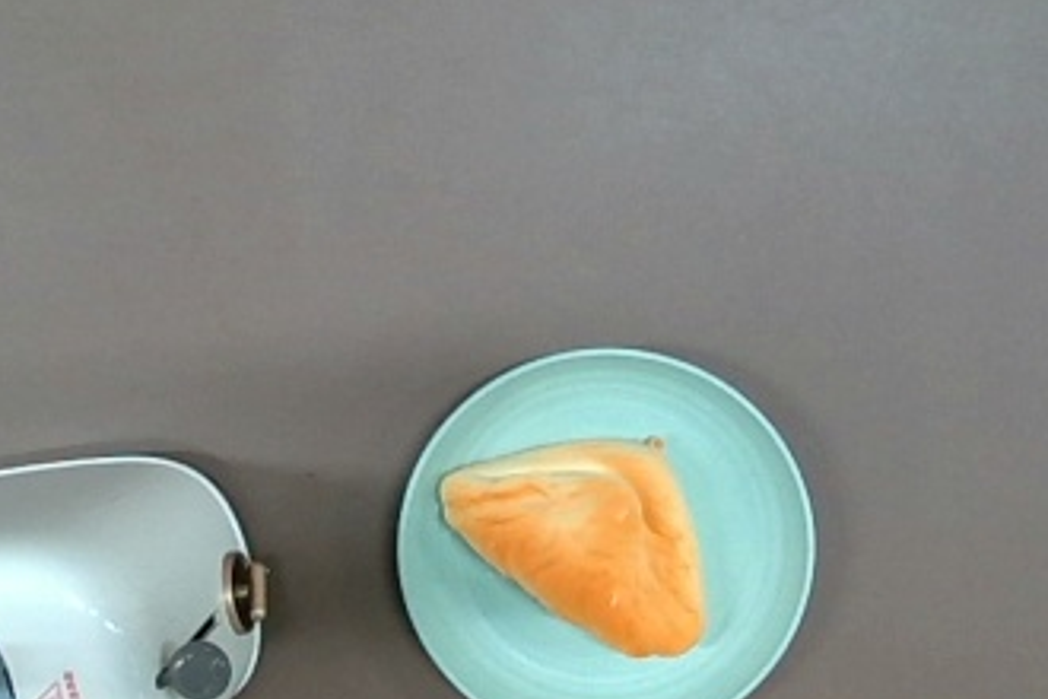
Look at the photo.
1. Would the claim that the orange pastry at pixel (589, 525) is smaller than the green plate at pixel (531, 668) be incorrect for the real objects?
no
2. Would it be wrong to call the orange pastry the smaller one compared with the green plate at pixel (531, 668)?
no
